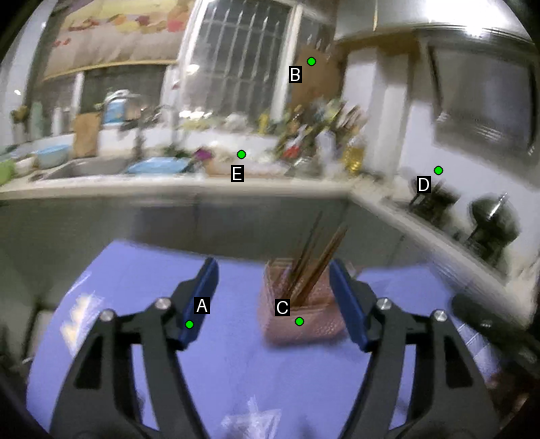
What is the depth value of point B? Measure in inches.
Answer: 47.6
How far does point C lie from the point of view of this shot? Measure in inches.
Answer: 11.2
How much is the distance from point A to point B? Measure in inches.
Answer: 65.1
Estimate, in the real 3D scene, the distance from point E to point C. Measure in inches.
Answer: 35.7
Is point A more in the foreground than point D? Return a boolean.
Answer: true
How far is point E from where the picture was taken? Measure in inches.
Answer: 40.6
